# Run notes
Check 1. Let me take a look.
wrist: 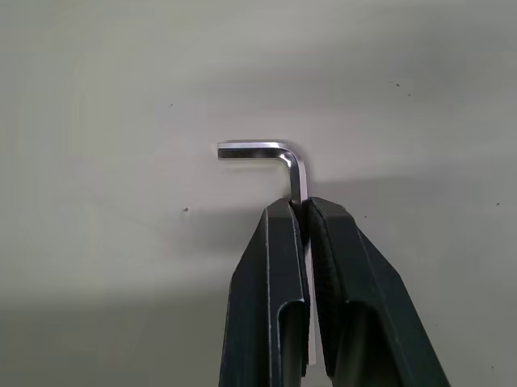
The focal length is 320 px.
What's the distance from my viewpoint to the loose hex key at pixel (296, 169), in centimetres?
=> 10.6 centimetres.
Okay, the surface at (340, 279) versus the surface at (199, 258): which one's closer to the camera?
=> The surface at (340, 279) is closer.
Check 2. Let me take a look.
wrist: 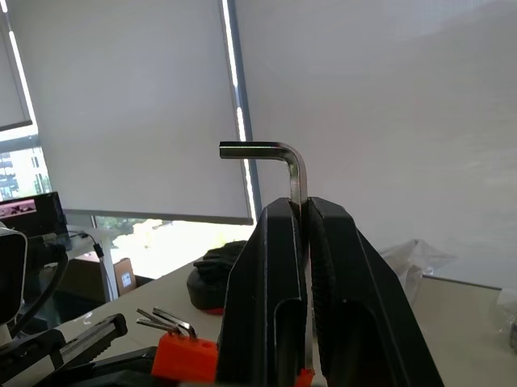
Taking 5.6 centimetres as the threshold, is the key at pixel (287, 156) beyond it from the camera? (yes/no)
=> Yes.
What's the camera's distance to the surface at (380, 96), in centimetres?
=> Estimated at 66.5 centimetres.
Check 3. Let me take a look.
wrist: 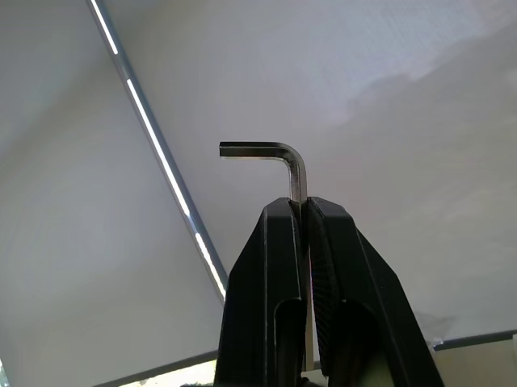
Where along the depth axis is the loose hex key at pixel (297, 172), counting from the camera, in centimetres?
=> About 10.2 centimetres.
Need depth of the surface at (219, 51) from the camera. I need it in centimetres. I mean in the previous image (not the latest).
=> The camera is 86.0 centimetres from the surface at (219, 51).
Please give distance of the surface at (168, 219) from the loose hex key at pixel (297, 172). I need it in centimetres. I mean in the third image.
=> Estimated: 59.6 centimetres.
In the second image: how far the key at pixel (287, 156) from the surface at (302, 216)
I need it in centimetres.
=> Approximately 2.1 centimetres.
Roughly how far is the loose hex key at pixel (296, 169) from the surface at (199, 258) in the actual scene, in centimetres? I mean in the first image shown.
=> approx 4.3 centimetres
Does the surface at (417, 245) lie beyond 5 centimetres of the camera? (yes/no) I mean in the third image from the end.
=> Yes.
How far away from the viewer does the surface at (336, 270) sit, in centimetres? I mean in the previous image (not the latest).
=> Close to 6.4 centimetres.
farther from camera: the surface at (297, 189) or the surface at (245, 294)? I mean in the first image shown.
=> The surface at (297, 189) is the farther one.
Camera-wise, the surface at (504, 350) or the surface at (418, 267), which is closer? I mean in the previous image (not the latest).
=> The surface at (504, 350), by the look of it.
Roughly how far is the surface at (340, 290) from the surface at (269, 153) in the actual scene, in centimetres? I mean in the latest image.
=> Estimated: 5.4 centimetres.
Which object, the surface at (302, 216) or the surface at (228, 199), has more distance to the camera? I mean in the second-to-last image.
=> I think the surface at (228, 199).
